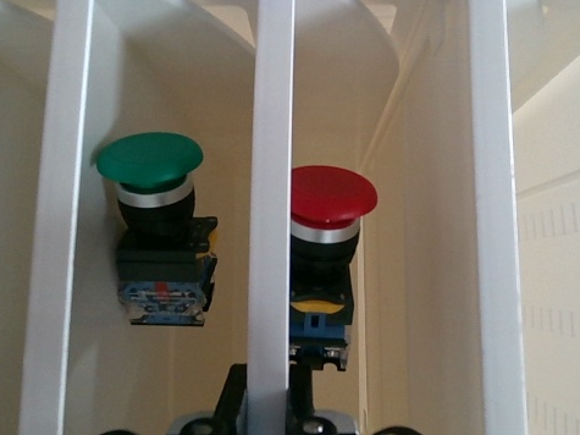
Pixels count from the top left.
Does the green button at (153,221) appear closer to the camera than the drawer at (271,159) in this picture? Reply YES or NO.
NO
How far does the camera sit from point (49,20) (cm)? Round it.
about 19 cm
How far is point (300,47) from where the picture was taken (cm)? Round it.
about 20 cm
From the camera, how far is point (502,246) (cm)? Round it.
about 13 cm
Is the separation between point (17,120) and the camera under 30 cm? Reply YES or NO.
YES
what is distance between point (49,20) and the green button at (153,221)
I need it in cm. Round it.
about 9 cm
